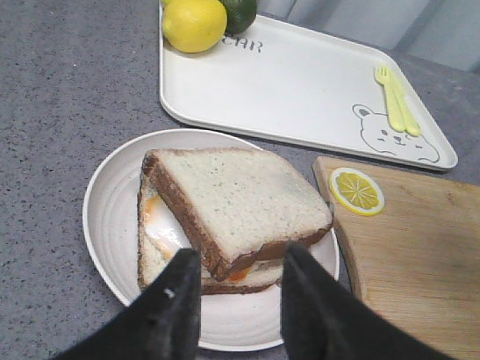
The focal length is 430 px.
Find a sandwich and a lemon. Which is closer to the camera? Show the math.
Sandwich: pixel (232, 204), depth ≈ 30.3 cm
Lemon: pixel (357, 192), depth ≈ 41.2 cm
Comparison: 30.3 < 41.2
Closer: sandwich
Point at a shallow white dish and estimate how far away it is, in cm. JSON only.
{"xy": [238, 322], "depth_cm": 29.9}
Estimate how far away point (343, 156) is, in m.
0.479
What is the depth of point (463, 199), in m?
0.471
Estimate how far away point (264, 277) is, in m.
0.313
